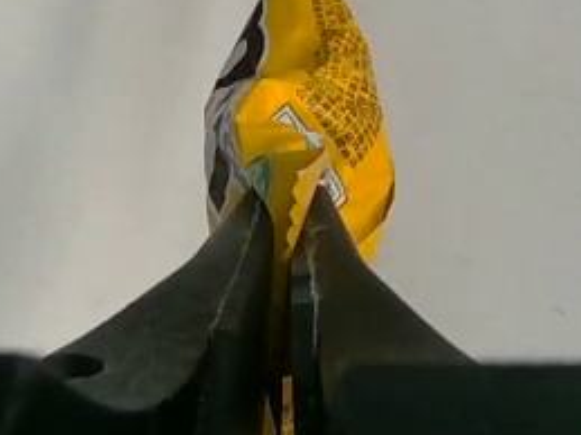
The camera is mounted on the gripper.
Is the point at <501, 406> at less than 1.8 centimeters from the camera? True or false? False
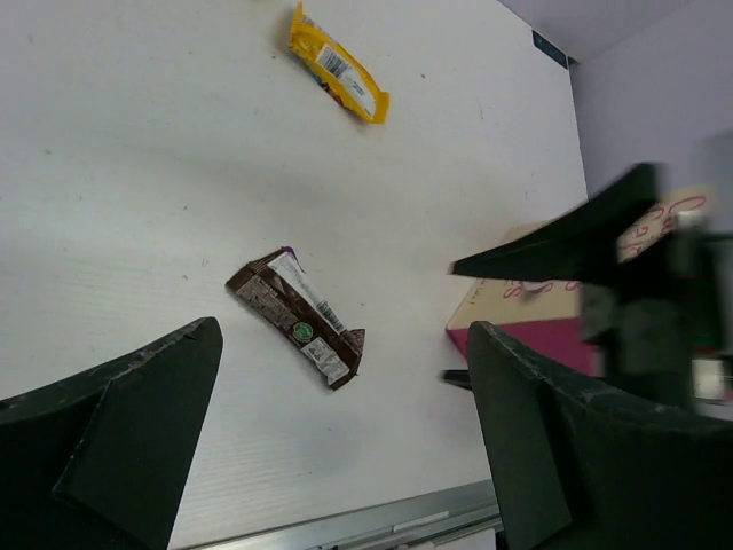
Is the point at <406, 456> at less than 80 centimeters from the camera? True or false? True
